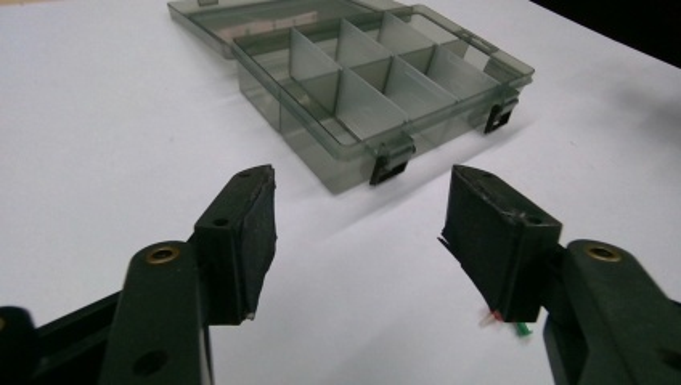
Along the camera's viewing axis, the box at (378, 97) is 21.6 centimeters out.
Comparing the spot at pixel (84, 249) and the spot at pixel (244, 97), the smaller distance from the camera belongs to the spot at pixel (84, 249).
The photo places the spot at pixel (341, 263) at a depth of 18.4 centimeters.
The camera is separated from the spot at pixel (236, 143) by 23.2 centimeters.
